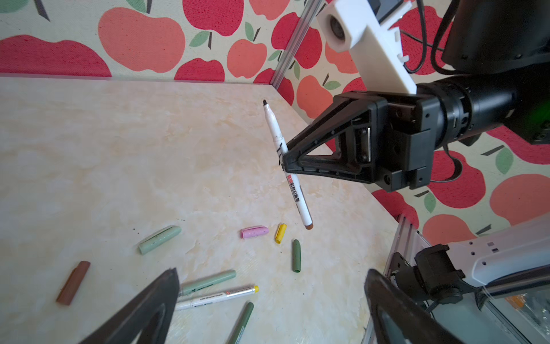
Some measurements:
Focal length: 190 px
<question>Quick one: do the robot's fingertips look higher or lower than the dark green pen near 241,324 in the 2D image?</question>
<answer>The robot's fingertips are higher in the 2D image.</answer>
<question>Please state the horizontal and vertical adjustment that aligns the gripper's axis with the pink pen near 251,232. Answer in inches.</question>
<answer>The sideways and vertical offset from the gripper's axis to the pink pen near 251,232 is 1.3 inches to the left and 6.9 inches down.</answer>
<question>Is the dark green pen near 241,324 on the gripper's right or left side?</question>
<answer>Measured against the claw, the dark green pen near 241,324 lies left.</answer>
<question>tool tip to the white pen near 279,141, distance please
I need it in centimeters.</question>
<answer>The distance from the fingertips to the white pen near 279,141 is 10.3 centimeters.</answer>
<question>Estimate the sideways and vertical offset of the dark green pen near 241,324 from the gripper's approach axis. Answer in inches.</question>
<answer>To line the gripper up with the dark green pen near 241,324 in its own frame, it should move 1.5 inches to the left and 8.6 inches down.</answer>
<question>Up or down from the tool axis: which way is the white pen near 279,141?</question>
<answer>For pointing at the white pen near 279,141, the required vertical shift in the gripper's own frame is up.</answer>
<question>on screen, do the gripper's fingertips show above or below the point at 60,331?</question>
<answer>In the photo, the gripper's fingertips are above the point at 60,331.</answer>
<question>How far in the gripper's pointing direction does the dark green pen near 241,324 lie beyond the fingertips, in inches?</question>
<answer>The forward distance from the fingertips along the gripper's pointing direction to the dark green pen near 241,324 is 3.5 inches.</answer>
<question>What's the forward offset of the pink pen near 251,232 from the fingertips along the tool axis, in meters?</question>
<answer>The forward distance from the fingertips along the gripper's pointing direction to the pink pen near 251,232 is 0.212 meters.</answer>
